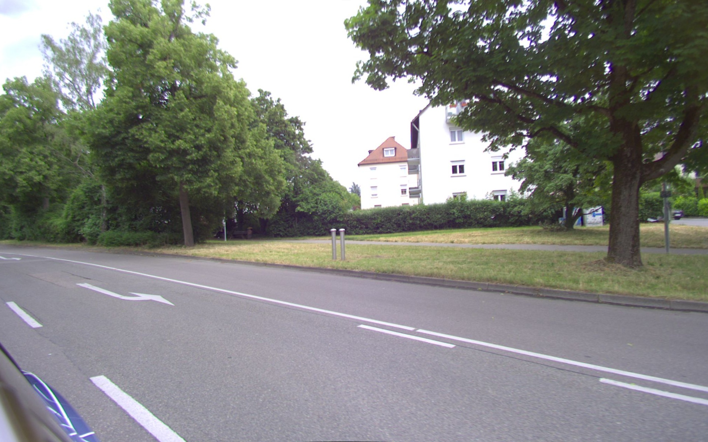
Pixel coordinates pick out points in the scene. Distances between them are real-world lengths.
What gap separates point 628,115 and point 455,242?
13787 millimetres

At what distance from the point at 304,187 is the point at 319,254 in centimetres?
1684

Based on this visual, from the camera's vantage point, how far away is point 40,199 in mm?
33592

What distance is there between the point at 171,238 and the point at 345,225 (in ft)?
42.9

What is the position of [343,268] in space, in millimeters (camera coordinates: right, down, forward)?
(-135, 1419, 11046)

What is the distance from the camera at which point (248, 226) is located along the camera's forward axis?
128ft

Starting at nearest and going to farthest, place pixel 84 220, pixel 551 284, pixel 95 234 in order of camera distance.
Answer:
pixel 551 284 < pixel 95 234 < pixel 84 220

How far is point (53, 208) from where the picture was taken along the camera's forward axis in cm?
3164

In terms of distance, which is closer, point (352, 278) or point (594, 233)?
point (352, 278)

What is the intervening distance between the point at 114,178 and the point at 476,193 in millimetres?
26092

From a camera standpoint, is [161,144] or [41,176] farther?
[41,176]

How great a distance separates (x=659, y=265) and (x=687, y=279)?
1.22 m

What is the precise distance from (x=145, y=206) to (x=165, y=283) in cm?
1403

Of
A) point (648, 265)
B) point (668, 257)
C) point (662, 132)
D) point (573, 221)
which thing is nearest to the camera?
point (648, 265)

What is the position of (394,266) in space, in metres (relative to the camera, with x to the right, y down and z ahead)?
(1.29, 1.31, 10.48)

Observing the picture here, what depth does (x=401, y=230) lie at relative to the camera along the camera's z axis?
29202 mm

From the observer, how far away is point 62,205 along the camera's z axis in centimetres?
3368

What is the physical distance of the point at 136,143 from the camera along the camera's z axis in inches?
691

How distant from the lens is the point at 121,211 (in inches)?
940

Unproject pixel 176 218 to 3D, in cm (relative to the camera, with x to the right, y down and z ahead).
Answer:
(-1179, -5, 2525)

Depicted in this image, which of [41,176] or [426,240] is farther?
[41,176]

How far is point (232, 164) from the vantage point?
1912 centimetres

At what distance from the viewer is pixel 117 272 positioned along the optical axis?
1292 centimetres
